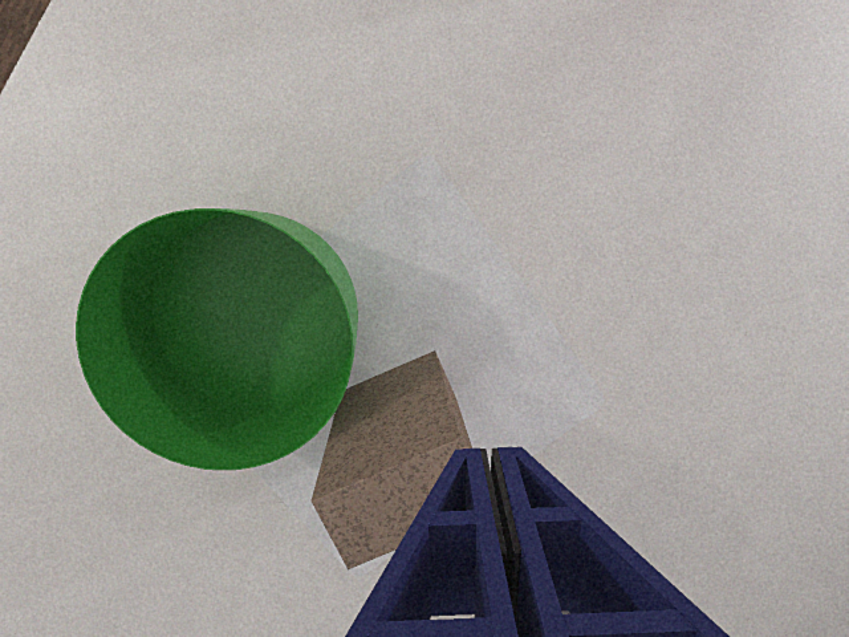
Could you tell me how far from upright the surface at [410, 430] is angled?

0°

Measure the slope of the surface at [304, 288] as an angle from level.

0°

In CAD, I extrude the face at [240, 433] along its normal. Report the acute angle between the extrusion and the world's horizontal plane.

2°

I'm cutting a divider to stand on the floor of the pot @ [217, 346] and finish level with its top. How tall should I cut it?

0.114 m

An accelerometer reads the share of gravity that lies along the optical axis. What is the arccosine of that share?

13°

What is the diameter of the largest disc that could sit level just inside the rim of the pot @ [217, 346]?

0.197 m

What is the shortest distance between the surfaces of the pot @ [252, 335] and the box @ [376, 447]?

0.011 m

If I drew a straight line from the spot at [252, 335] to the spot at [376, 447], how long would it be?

0.203 m

